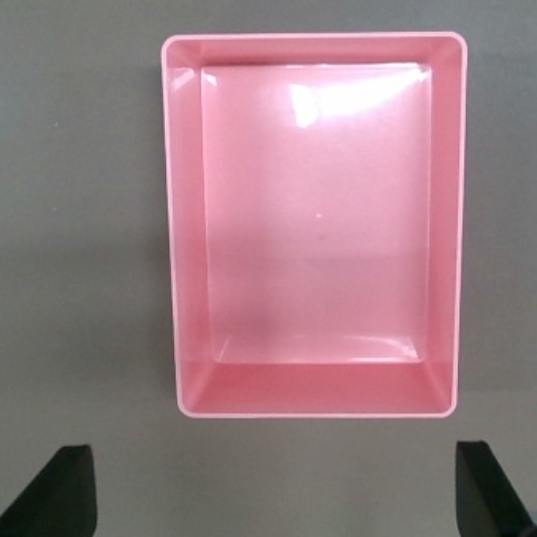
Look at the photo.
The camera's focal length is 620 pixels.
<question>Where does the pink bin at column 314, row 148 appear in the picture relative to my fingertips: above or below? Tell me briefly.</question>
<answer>In the picture, the pink bin at column 314, row 148 is above the fingertips.</answer>
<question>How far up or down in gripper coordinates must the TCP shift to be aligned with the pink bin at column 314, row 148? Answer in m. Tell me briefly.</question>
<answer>Move the gripper 0.089 m up.</answer>
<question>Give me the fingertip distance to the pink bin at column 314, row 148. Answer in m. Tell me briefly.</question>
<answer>Around 0.449 m to the pink bin.</answer>
